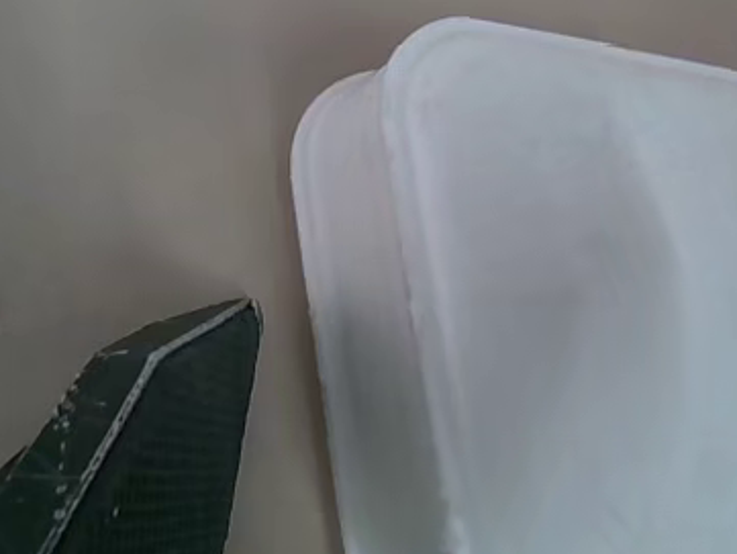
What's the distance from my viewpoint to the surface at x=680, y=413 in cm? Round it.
12
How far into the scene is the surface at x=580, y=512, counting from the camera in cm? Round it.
10
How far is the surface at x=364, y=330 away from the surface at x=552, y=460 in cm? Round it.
3
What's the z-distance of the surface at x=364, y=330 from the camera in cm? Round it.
10
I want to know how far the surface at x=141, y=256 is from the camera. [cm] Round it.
10
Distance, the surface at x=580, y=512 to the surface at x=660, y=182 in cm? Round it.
5
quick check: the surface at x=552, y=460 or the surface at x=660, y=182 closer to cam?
surface at x=552, y=460
